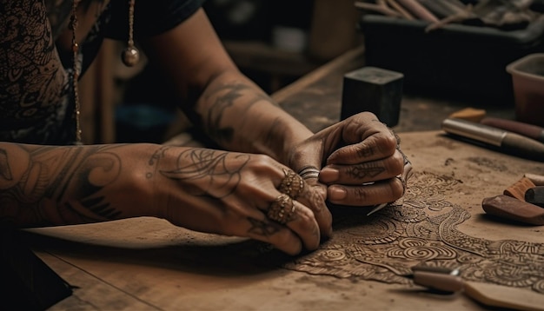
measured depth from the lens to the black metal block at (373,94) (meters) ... 1.160
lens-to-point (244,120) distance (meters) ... 1.121
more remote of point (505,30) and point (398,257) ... point (505,30)
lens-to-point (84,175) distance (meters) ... 0.900
